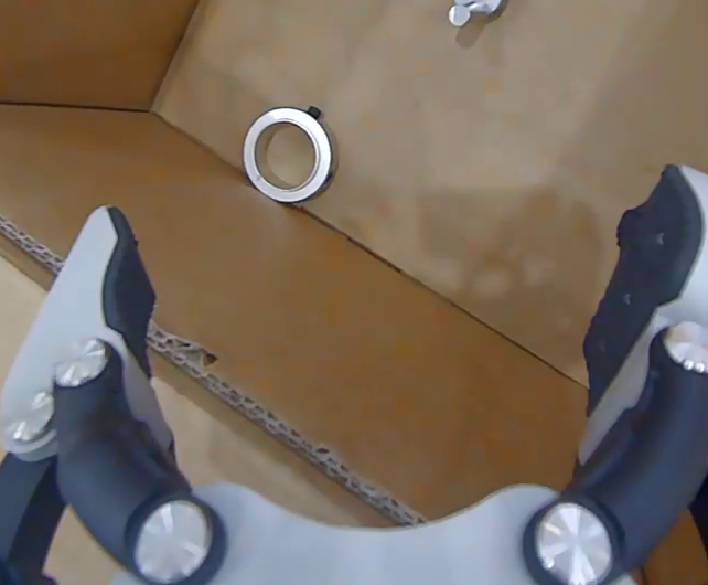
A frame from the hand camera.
(1) Can you tell how far the spot at 651,393 is from the camera?
A: 7.1 centimetres
B: 3.8 centimetres
C: 13.2 centimetres
Solution: A
(2) I want to know how far the spot at 704,134 is from the camera.
A: 47.4 centimetres
B: 22.0 centimetres
Solution: B
(3) distance camera the spot at 38,204
A: 10.7 centimetres
B: 17.3 centimetres
Solution: B
